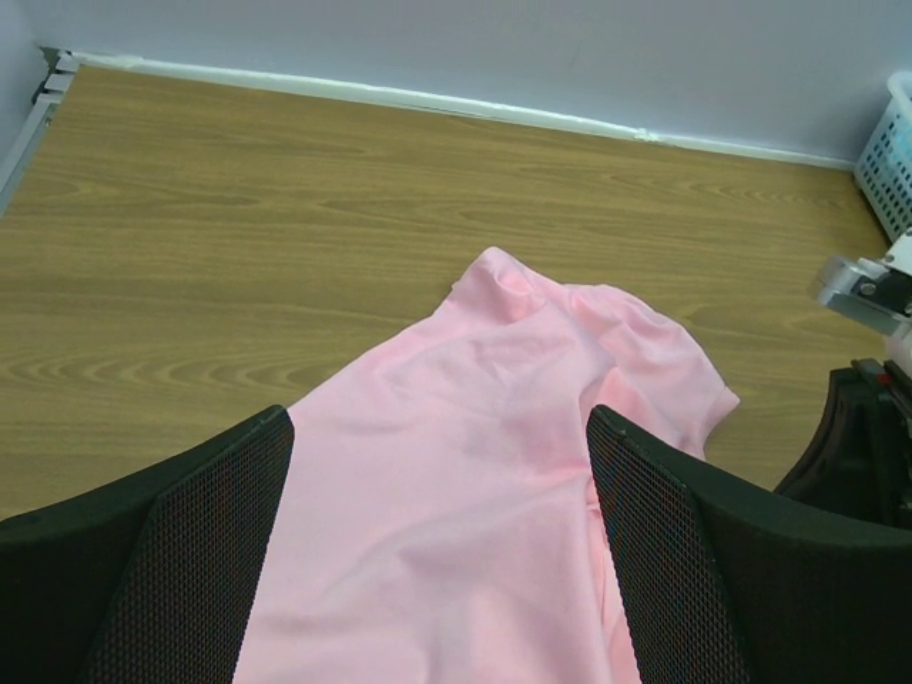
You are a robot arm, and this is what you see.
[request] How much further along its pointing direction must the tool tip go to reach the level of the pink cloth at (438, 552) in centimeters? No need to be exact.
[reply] 4 cm more.
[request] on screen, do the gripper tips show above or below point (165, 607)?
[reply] In the photo, the gripper tips are above point (165, 607).
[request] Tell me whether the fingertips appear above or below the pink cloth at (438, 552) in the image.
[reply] The fingertips appear above the pink cloth at (438, 552) in the image.
